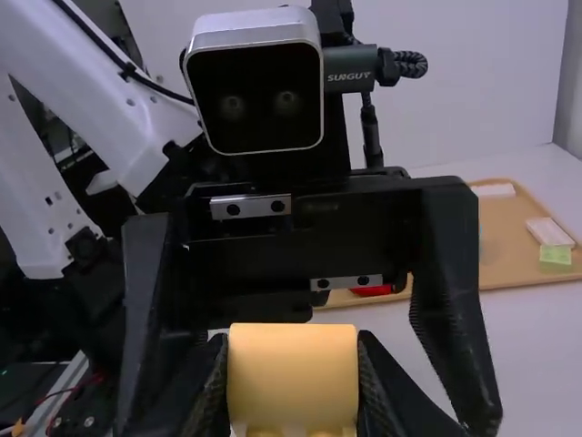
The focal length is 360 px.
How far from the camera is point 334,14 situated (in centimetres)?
12.1

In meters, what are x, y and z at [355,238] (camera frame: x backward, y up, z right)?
(-0.152, -0.007, 0.027)

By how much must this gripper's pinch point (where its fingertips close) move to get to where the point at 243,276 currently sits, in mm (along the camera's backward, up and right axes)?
(-68, 10, -23)

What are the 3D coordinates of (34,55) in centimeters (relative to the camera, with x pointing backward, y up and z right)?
(-22.2, 10.5, -16.2)

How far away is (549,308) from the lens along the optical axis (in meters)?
0.398

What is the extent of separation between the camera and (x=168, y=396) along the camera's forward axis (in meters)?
0.062

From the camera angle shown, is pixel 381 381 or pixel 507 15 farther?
pixel 507 15

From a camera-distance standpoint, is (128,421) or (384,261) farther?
(384,261)

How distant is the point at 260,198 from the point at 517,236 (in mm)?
492

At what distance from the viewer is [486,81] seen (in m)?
0.682

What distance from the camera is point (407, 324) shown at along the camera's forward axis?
42.8 cm

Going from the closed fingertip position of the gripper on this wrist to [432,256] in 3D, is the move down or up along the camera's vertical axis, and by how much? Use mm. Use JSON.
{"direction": "up", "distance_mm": 23}

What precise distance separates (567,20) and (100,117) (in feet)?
2.572

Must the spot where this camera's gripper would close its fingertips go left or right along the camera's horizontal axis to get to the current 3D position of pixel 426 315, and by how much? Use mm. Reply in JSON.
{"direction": "right", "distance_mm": 49}

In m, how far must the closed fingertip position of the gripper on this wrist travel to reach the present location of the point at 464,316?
0.051

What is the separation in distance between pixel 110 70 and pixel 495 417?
268mm

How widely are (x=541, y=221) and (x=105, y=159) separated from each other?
55.4cm

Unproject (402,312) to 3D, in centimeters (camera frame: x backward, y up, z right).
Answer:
(-44.5, -11.2, 13.8)

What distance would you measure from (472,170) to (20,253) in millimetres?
732

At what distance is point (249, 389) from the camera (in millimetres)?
85

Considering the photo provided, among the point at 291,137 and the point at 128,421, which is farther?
the point at 291,137

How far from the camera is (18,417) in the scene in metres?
0.466

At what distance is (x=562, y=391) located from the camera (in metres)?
0.321

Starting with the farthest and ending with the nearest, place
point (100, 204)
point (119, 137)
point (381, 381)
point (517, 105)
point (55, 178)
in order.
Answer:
point (100, 204), point (517, 105), point (55, 178), point (119, 137), point (381, 381)

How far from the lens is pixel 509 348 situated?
1.211 feet

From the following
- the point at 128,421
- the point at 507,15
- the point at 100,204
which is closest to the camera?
the point at 128,421

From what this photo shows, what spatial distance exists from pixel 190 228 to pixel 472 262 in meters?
0.109
